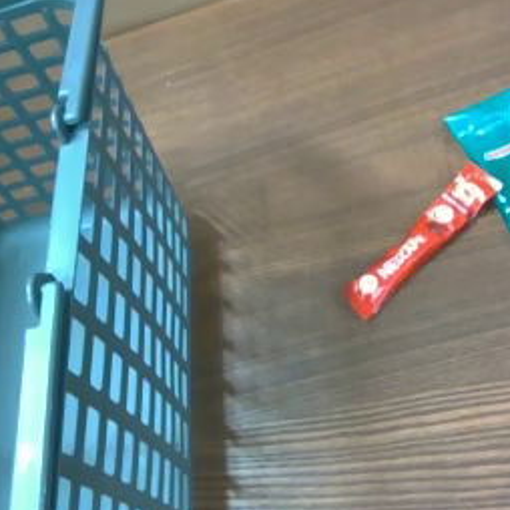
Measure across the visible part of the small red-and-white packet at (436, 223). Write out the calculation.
Actual size: about 15.3 cm
Edges: (354, 307), (487, 173)
Apparent size = sqrt((487 - 354)^2 + (307 - 173)^2) = 189 px
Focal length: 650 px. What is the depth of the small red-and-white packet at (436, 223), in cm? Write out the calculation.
Distance from the camera = focal length * actual size / apparent size = 650 * 15.3 / 189 = 52.6 cm
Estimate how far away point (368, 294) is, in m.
0.513
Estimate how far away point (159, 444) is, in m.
0.407
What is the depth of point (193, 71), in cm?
72.5
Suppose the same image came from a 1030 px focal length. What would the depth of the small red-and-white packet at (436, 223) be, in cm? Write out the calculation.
Distance from the camera = focal length * actual size / apparent size = 1030 * 15.3 / 189 = 83.4 cm
